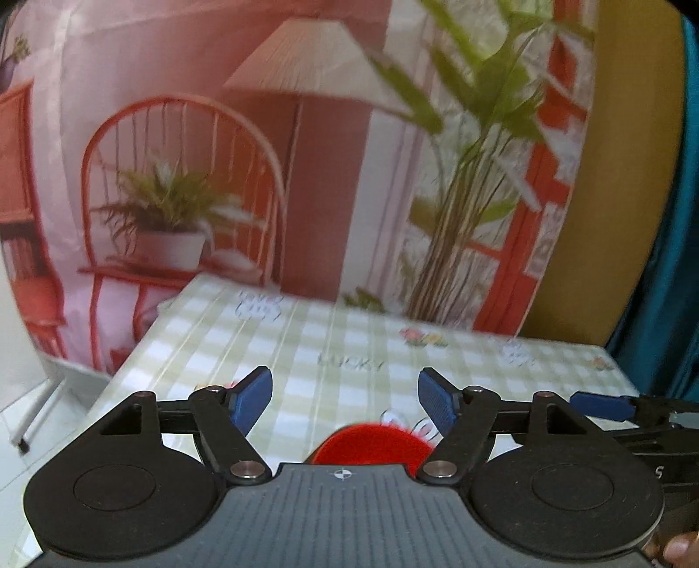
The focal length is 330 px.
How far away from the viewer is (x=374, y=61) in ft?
1.20

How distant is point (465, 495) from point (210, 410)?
0.225 ft

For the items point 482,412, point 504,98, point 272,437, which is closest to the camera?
point 482,412

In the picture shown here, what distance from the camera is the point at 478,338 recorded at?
1.743 ft

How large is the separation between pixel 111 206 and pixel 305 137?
0.37 meters

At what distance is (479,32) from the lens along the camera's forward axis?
0.33 metres

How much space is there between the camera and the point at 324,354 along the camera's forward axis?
0.43 metres

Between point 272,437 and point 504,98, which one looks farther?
point 504,98

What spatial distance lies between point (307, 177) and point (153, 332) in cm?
31.8

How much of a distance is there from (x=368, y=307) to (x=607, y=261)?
1.629 feet

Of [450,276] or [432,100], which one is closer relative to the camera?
[432,100]

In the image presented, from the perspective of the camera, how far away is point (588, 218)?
446 mm

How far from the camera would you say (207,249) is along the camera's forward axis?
0.54m

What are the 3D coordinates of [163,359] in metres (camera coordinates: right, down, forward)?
(-0.226, 0.083, 0.357)

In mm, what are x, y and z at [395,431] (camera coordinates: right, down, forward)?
(42, 114, 250)

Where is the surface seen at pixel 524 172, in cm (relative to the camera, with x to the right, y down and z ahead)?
(28.9, -19.4, 44.0)

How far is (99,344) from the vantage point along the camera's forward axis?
0.56 m

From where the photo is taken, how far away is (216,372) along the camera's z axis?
0.36 m

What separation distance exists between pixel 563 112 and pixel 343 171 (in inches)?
15.05

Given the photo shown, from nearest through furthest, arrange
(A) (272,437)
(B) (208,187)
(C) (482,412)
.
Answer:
1. (C) (482,412)
2. (A) (272,437)
3. (B) (208,187)

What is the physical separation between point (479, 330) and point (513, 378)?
0.538 ft

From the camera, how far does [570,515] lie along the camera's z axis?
3.7cm
